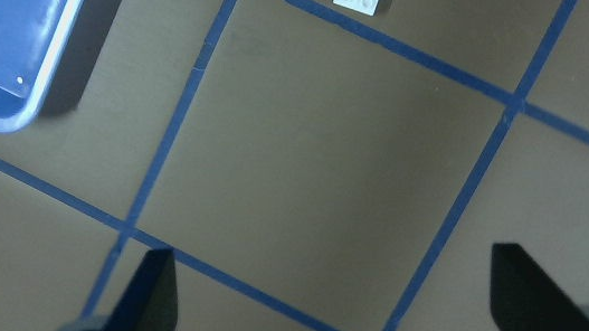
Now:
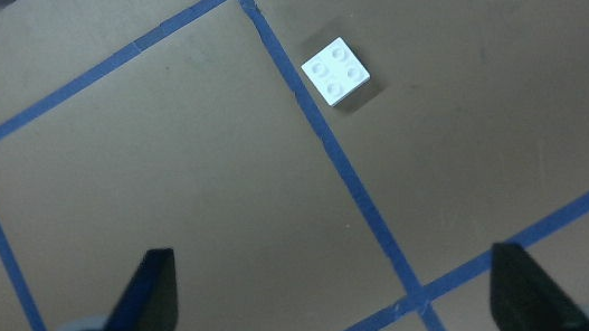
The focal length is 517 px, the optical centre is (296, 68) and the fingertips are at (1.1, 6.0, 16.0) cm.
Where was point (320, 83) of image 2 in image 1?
[355, 5]
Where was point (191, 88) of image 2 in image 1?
[263, 70]
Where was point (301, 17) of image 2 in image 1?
out of view
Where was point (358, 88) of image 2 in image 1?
out of view
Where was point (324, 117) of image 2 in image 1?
[371, 26]
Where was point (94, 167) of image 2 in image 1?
[232, 169]
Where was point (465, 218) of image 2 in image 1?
[514, 28]
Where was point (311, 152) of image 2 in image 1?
[377, 57]
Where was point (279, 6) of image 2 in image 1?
out of view
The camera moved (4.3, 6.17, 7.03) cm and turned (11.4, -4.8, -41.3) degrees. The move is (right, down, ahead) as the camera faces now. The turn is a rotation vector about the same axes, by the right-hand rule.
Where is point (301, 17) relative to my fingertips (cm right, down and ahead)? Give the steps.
Same point in image 1: out of view, so can't triangulate
Depth by eye ≈ 33.7 cm
Right of the camera = (x - centre x) × depth / focal length = (301 - 296) × 33.7 / 517 = 0.3 cm
Down from the camera = (y - centre y) × depth / focal length = (17 - 68) × 33.7 / 517 = -3.3 cm
Offset = (right, down, depth) - fingertips = (0.3, -3.3, 33.7) - (1.1, 6.0, 16.0) = (-0.8, -9.3, 17.7) cm
Between the fingers? no
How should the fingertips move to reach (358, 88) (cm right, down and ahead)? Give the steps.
Same point in image 1: out of view, so can't triangulate
Depth by eye ≈ 32.3 cm
Right of the camera = (x - centre x) × depth / focal length = (358 - 296) × 32.3 / 517 = 3.9 cm
Down from the camera = (y - centre y) × depth / focal length = (88 - 68) × 32.3 / 517 = 1.2 cm
Offset = (right, down, depth) - fingertips = (3.9, 1.2, 32.3) - (1.1, 6.0, 16.0) = (2.8, -4.8, 16.3) cm
Between the fingers? no
